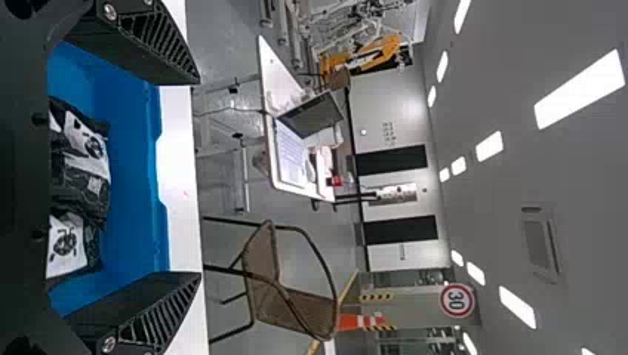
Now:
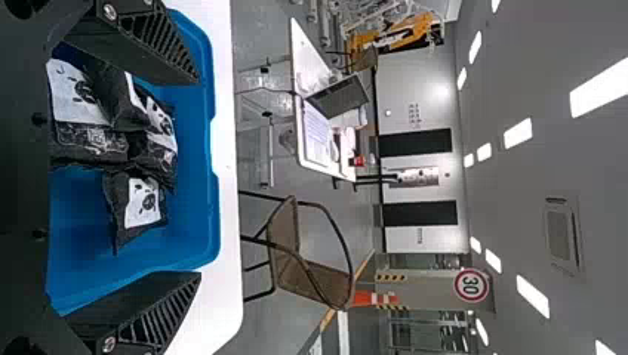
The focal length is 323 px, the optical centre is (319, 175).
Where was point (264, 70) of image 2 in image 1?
[233, 90]
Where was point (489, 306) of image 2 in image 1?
[475, 320]
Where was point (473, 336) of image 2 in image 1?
[461, 351]
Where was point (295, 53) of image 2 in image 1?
[264, 72]
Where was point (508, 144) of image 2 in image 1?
[481, 157]
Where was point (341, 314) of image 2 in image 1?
[327, 343]
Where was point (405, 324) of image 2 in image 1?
[393, 344]
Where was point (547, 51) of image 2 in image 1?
[509, 67]
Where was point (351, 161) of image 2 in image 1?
[329, 181]
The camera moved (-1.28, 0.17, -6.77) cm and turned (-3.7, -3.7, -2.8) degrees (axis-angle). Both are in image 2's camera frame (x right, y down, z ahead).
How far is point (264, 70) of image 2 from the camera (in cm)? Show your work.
Same point in image 1: (233, 90)
Lens distortion: small
Without the rotation = (233, 90) rotated by (3.7, 3.7, 2.8) degrees = (258, 65)
Disparity in x = 258 - 264 = -6 px, too small to triangulate
Depth by eye ~ 140.4 cm
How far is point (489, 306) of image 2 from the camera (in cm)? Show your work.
Same point in image 1: (475, 320)
Lens distortion: small
Without the rotation = (475, 320) rotated by (3.7, 3.7, 2.8) degrees = (490, 308)
Disparity in y = 308 - 306 = 2 px, too small to triangulate
Depth by eye ~ 719.6 cm
